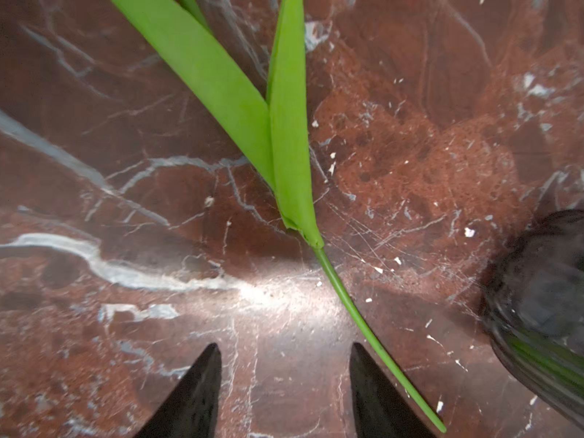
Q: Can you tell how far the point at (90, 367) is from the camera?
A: The point at (90, 367) has a depth from the camera of 0.122 m.
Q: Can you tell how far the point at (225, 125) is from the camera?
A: The point at (225, 125) has a depth from the camera of 0.099 m.
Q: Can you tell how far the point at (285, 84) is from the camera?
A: The point at (285, 84) has a depth from the camera of 0.094 m.
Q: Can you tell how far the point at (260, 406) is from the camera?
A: The point at (260, 406) has a depth from the camera of 0.144 m.
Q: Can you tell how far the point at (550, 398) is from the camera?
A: The point at (550, 398) has a depth from the camera of 0.127 m.
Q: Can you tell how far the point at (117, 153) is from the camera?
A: The point at (117, 153) has a depth from the camera of 0.101 m.
